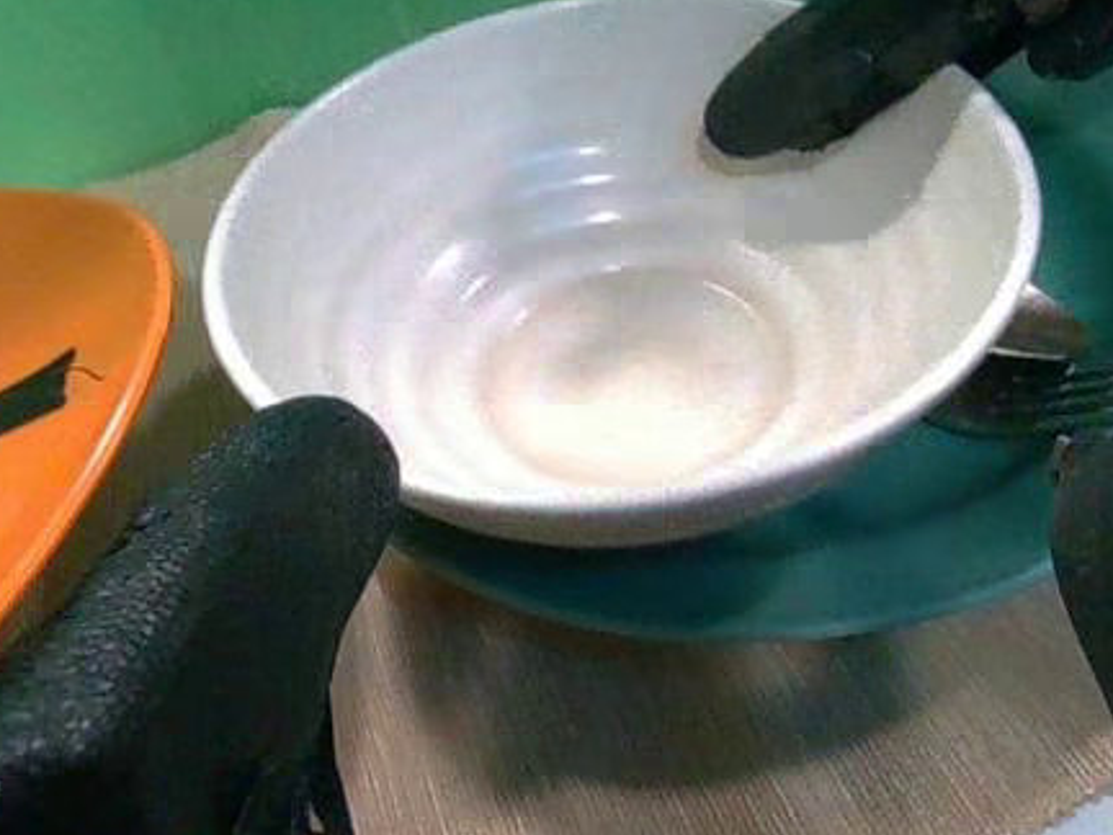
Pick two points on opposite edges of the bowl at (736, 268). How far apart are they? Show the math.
Physical span ≈ 14.7 cm
Edges: (207, 268), (1031, 268)
Span in pixels = 1031 - 207 = 824 px
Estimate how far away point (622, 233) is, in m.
0.26
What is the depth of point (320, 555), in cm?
8.3
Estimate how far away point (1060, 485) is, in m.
0.10
